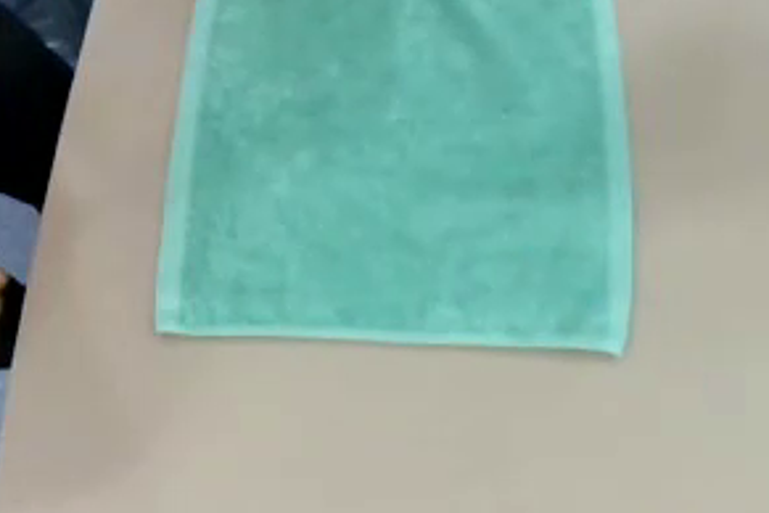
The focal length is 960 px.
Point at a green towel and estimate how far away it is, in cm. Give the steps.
Location: (402, 144)
Edge pixels: (175, 136), (626, 157)
Apparent size = √((626 − 175)² + (157 − 136)²) = 451 px
Physical size ≈ 34.7 cm
Distance from the camera = focal length × physical size / apparent size = 960 × 34.7 / 451 = 73.9 cm
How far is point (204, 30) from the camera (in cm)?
75.8
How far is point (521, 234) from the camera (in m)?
0.69
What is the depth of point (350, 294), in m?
0.68
